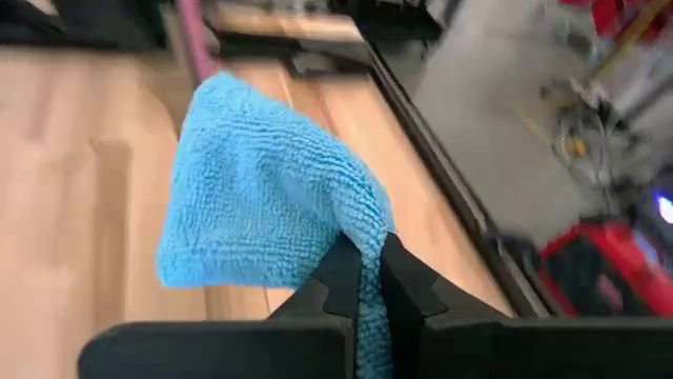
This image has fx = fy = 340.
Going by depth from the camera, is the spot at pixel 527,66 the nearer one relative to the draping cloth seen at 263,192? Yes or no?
no
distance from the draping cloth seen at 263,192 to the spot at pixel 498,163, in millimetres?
approx. 2002 millimetres
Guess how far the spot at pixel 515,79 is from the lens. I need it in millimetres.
approx. 2567 millimetres
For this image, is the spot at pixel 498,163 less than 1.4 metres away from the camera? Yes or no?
no
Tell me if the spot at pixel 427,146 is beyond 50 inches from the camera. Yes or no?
no
